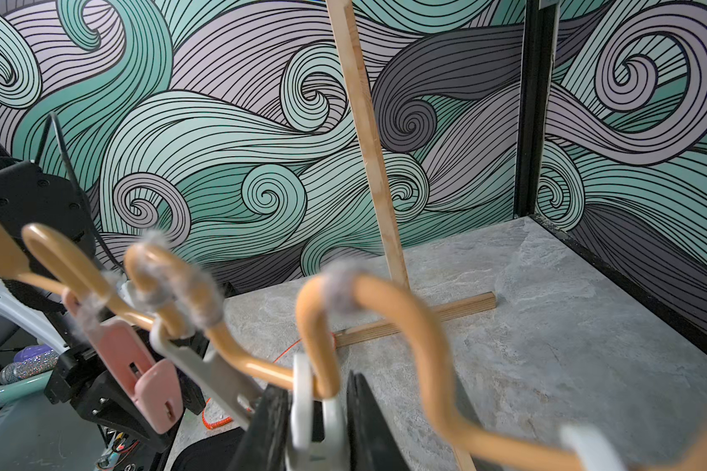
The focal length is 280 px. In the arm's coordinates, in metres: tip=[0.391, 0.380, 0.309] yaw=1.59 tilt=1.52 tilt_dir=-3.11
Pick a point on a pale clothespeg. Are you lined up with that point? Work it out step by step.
Pale clothespeg: at (306, 442)
Spot straight below the gripper: (314, 410)
Gap right in the image ≈ 0.002 m
Gap up in the image ≈ -0.016 m
Image right, in the arm's axes = (cos(yaw), sin(yaw)) = (cos(1.59), sin(1.59)) = (-0.019, 1.000)
Image up, in the arm's axes = (-sin(yaw), cos(yaw)) = (-1.000, -0.019)
Move = gap right × image right + gap up × image up = 0.002 × (-0.019, 1.000) + (-0.016) × (-1.000, -0.019) = (0.016, 0.002) m
Goal = tip + move = (0.391, 0.380) + (0.016, 0.002) = (0.407, 0.382) m
Length of the move = √(0.016² + 0.002²) = 0.016 m
Lined up (within 0.02 m)? 0.016 < 0.02, so yes
